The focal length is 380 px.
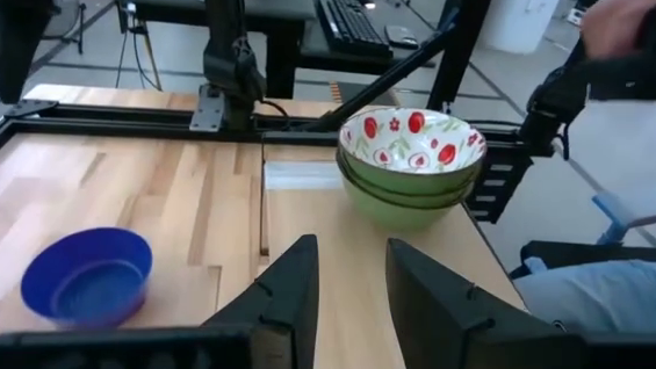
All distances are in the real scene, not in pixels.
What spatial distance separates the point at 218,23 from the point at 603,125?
355.9cm

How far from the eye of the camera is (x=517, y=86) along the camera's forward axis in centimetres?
340.6

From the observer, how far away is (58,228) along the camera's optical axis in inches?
18.61

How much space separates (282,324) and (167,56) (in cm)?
276.6

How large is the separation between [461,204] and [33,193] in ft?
1.845

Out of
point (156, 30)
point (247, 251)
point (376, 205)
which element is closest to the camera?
point (376, 205)

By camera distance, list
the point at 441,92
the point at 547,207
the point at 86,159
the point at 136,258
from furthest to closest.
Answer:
the point at 547,207 > the point at 441,92 > the point at 86,159 > the point at 136,258

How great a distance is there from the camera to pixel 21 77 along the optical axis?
10.43 inches

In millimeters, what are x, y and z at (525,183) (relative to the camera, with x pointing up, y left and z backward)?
(3, -1209, -2314)

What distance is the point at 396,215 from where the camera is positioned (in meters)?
0.301

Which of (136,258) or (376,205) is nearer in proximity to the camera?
(376,205)

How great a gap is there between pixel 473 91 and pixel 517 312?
3426mm

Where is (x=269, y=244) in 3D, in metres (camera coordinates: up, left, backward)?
(-0.049, 0.048, -0.309)

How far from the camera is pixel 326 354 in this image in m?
0.241

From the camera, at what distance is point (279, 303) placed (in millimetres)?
66

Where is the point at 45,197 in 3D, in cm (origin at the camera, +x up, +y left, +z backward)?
(-1.8, 39.0, -50.9)

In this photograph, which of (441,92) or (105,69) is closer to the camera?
(441,92)

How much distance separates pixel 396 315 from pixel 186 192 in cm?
51.9

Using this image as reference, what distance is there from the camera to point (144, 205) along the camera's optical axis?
1.718 ft

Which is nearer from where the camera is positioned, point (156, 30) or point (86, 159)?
point (86, 159)

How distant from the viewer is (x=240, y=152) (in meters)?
0.656

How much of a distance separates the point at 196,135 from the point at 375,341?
0.524 metres

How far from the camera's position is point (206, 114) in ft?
2.288
